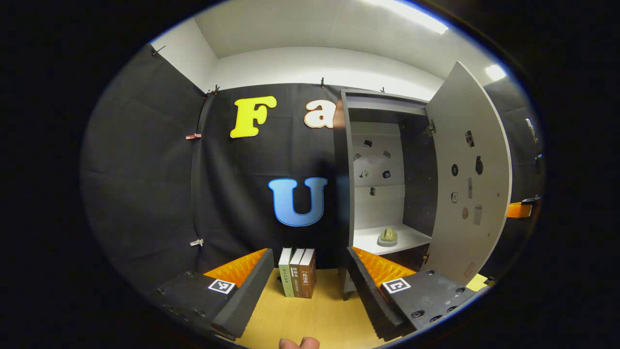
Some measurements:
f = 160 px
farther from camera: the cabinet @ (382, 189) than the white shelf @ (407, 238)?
Yep.

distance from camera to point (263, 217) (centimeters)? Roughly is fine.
About 82 cm.

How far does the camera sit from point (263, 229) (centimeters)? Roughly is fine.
About 81 cm.

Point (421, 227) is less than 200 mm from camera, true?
Nope.

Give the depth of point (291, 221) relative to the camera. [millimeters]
About 833 mm.

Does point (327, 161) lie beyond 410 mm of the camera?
Yep.

